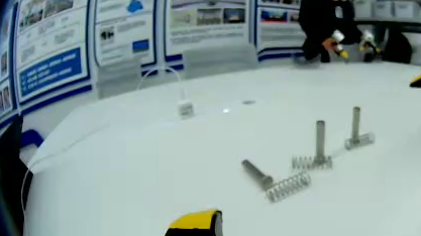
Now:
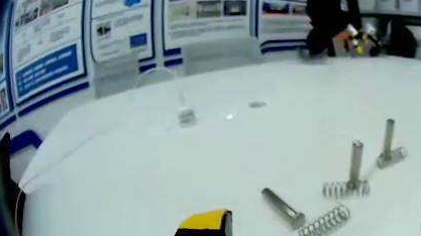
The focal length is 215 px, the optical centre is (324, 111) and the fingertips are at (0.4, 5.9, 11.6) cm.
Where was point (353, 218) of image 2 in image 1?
[315, 184]
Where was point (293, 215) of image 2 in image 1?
[263, 178]
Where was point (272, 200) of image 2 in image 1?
[249, 168]
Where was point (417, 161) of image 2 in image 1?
[385, 146]
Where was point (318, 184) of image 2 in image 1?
[290, 158]
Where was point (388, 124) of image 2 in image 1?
[354, 111]
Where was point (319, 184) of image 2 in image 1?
[290, 157]
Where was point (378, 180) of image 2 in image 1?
[345, 159]
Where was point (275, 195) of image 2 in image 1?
[252, 165]
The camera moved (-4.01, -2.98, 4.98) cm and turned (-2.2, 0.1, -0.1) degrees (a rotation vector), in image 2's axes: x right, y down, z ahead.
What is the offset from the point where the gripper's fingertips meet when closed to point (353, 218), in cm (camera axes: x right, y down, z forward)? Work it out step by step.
Match in image 1: (315, 184)
Lens distortion: too large to triangulate
Estimated depth ≈ 19.1 cm
Right of the camera ≈ 2.9 cm
Down from the camera ≈ 10.5 cm
From the fingertips = (right, down, depth) − fingertips = (2.9, 10.5, 19.1) − (0.4, 5.9, 11.6) = (2.5, 4.6, 7.5) cm
If I closed now, would that point be between the fingertips? no
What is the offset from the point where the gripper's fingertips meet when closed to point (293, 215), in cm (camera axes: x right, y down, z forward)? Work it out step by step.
Match in image 1: (263, 178)
Lens distortion: too large to triangulate
Estimated depth ≈ 17.4 cm
Right of the camera ≈ -2.8 cm
Down from the camera ≈ 9.3 cm
From the fingertips = (right, down, depth) − fingertips = (-2.8, 9.3, 17.4) − (0.4, 5.9, 11.6) = (-3.2, 3.4, 5.8) cm
If I closed now, would that point be between the fingertips? no
